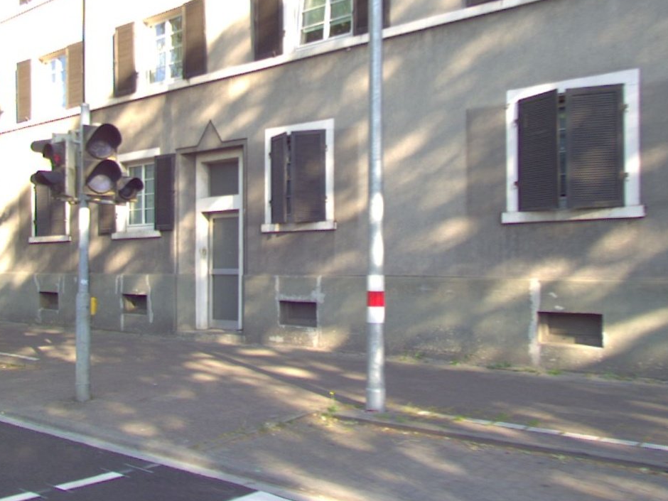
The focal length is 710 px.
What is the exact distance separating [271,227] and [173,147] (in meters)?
2.92

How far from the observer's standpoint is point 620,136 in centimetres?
887

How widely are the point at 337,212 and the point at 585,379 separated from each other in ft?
14.1

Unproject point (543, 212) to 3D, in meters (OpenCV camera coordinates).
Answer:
(2.63, -0.47, 9.34)

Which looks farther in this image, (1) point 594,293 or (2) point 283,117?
(2) point 283,117

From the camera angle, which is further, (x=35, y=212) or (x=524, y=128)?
(x=35, y=212)

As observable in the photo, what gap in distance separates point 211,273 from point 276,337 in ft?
7.78

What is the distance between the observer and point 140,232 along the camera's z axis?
14231 millimetres

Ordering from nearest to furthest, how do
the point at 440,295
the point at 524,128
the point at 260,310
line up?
the point at 524,128 → the point at 440,295 → the point at 260,310

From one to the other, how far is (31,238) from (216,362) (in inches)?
325

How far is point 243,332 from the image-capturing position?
491 inches

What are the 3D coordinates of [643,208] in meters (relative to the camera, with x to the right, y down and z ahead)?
(3.58, -0.47, 8.73)

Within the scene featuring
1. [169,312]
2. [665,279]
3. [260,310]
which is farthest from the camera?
[169,312]

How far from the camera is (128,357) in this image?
36.8 ft

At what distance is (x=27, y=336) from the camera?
569 inches

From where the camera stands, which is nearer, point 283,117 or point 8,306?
point 283,117

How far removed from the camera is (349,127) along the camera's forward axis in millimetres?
11141

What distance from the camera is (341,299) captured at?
1111 cm

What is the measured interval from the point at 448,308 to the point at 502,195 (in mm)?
1666

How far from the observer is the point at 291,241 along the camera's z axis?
464 inches

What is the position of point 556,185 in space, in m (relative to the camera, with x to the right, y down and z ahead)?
(2.72, -0.78, 9.11)

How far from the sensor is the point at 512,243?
9.65 metres

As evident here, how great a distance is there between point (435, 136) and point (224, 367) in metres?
4.36
